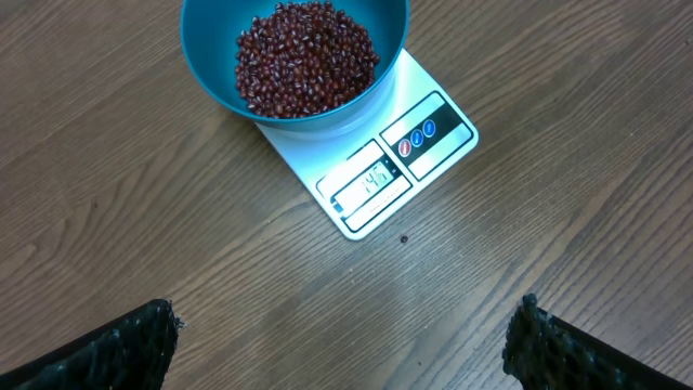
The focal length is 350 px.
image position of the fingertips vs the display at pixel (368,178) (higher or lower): lower
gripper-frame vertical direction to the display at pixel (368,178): down
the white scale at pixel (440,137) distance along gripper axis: 23.5cm
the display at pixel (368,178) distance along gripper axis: 21.4cm
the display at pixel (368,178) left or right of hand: right
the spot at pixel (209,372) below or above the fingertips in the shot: below
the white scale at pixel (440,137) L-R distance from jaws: right by 8.2cm
